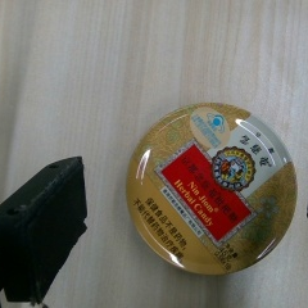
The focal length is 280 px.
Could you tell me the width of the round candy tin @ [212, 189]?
Around 6.9 cm, I'd say.
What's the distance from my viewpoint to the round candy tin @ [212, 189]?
That's 11.4 cm.
